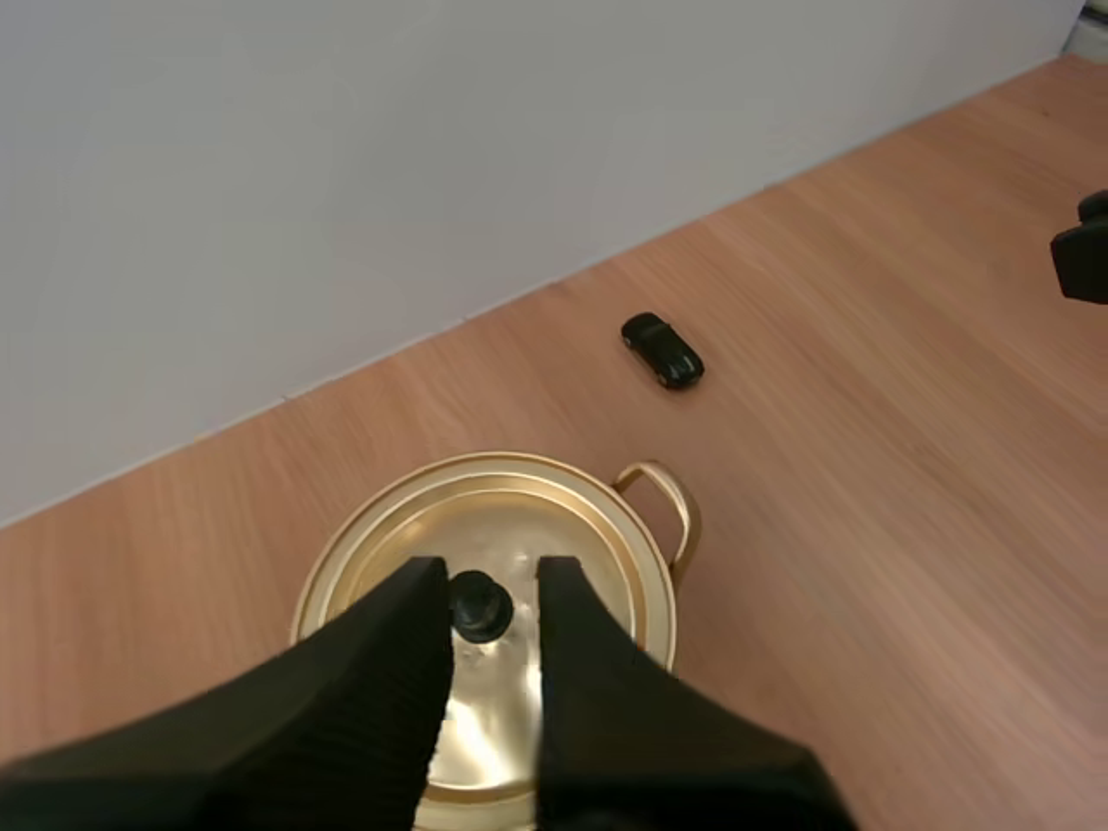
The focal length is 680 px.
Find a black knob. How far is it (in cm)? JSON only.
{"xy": [482, 610], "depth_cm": 27.8}
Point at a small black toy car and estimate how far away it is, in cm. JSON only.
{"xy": [651, 338], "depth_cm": 44.9}
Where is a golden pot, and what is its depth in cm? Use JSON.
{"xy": [487, 511], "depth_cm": 32.3}
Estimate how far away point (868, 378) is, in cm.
43.7
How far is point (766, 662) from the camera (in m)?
0.344
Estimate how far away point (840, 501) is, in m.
0.391
